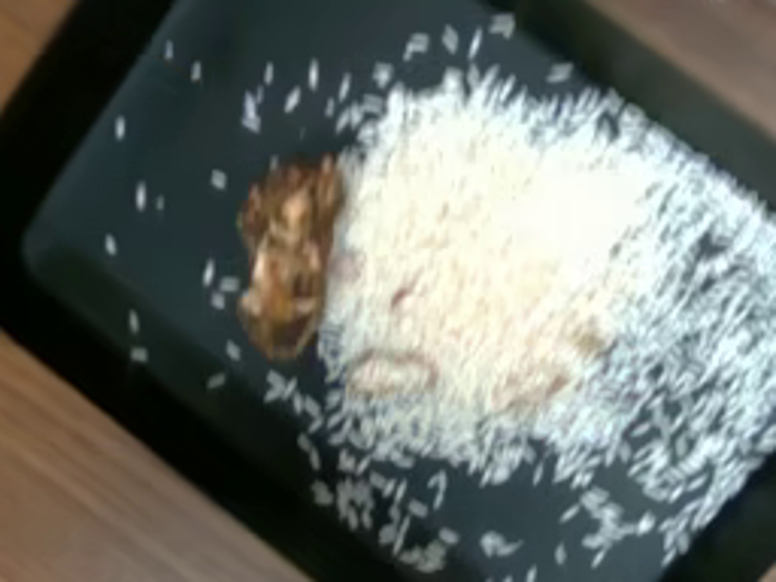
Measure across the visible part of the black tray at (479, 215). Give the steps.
Actual size ≈ 18.5 cm
Opposite edges: (244, 516), (621, 34)
Size in the image = √((621 − 244)² + (516 − 34)²) = 612 px
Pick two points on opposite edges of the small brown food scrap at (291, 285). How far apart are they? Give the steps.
Actual size ≈ 6.0 cm
Opposite edges: (291, 165), (291, 356)
Size in the image = 356 − 165 = 191 px
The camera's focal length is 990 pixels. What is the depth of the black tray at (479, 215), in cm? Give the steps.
Distance from the camera = focal length × actual size ÷ size in the image = 990 × 18.5 ÷ 612 = 29.9 cm
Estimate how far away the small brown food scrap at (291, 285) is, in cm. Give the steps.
Distance from the camera = focal length × actual size ÷ size in the image = 990 × 6.0 ÷ 191 = 31.1 cm
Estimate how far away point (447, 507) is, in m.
0.334
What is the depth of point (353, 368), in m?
0.332
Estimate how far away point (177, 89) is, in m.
0.333
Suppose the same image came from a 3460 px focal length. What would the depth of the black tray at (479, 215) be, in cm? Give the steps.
Distance from the camera = focal length × actual size ÷ size in the image = 3460 × 18.5 ÷ 612 = 104.6 cm
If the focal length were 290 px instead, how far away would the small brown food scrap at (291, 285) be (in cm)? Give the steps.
Distance from the camera = focal length × actual size ÷ size in the image = 290 × 6.0 ÷ 191 = 9.1 cm
